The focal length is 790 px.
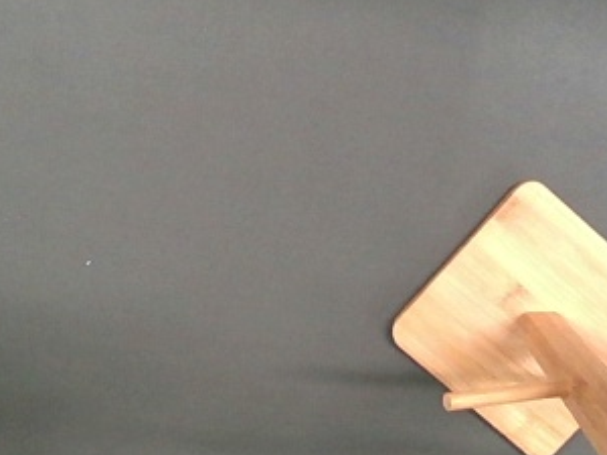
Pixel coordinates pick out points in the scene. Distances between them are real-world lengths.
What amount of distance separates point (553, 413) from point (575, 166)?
0.191 metres

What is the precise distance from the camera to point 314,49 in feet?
1.901

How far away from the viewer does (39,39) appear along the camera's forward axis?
0.590 metres

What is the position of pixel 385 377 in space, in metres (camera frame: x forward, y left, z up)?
(0.611, -0.064, -0.117)

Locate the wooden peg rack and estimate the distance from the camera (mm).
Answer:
(567, 342), 512 mm

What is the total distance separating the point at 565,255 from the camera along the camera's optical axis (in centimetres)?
57.9

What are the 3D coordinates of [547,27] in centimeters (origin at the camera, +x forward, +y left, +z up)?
(56.8, -17.8, 14.6)

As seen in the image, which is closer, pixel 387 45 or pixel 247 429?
pixel 387 45

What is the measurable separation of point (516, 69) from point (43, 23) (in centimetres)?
35.5

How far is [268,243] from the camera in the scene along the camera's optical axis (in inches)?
23.68

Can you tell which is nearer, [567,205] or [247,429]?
[567,205]

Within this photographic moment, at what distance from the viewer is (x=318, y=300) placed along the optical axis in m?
0.605

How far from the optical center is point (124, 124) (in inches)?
23.42

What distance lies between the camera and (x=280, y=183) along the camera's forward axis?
0.594 meters

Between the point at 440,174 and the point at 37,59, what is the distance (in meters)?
0.316

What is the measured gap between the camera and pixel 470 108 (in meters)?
0.579

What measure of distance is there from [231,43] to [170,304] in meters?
0.205
